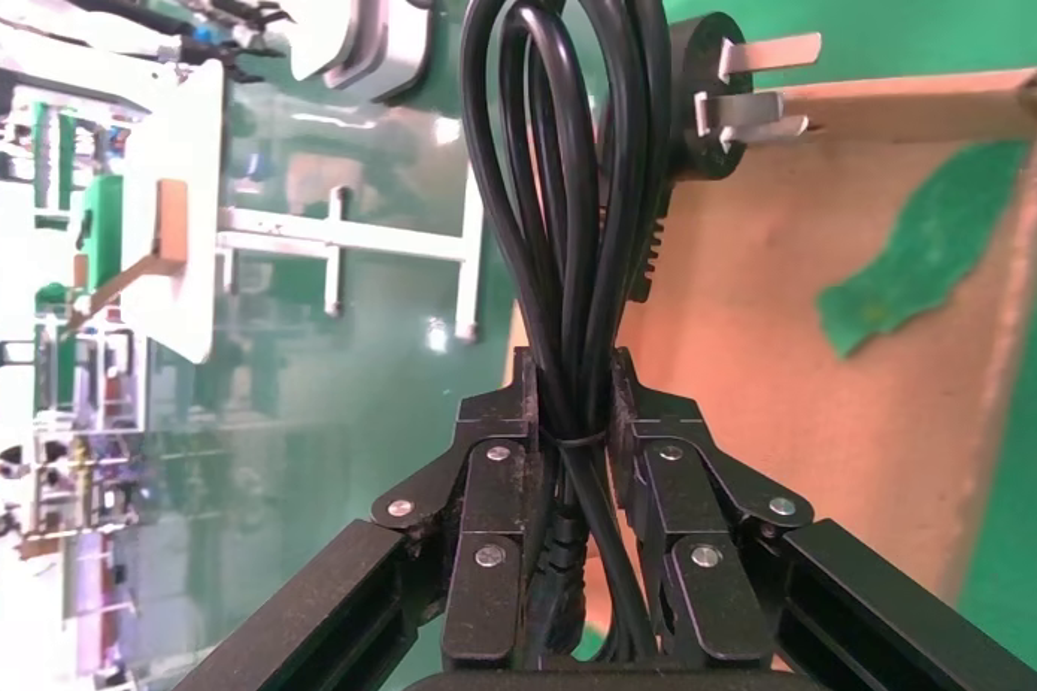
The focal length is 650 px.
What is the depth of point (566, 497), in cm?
15.6
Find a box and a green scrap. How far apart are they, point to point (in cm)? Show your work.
Box: pixel (796, 360), depth ≈ 29.0 cm
Green scrap: pixel (921, 254), depth ≈ 25.0 cm
Difference in the image plane ≈ 5.3 cm
Depth difference = 29.0 - 25.0 = 4.0 cm
Total distance = √(difference in the image plane² + depth difference²) = √(5.3² + 4.0²) = 6.6 cm
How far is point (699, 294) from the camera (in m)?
0.326
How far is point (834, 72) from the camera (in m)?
0.273
